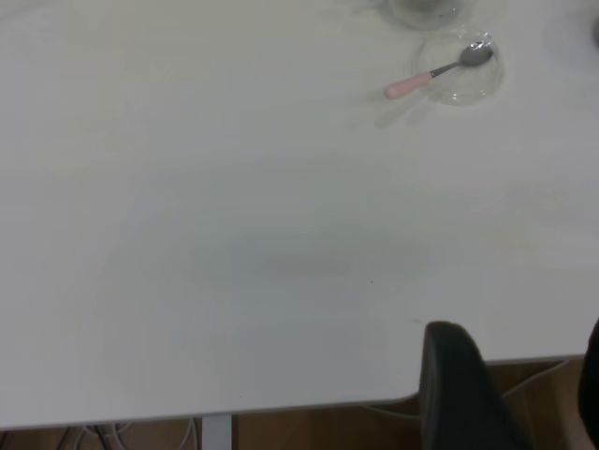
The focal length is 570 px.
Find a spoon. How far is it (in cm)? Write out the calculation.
Pixel: (477, 53)
Opposite edges: (389, 98), (491, 47)
Size in pixels = sqrt((491 - 389)**2 + (98 - 47)**2) = 114 px
Physical size ~ 12.3 cm
Distance = focal length * physical size / size in pixels = 570 * 12.3 / 114 = 61.5 cm
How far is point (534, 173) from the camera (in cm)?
53.6
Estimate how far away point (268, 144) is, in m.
0.557
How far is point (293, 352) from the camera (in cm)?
47.3
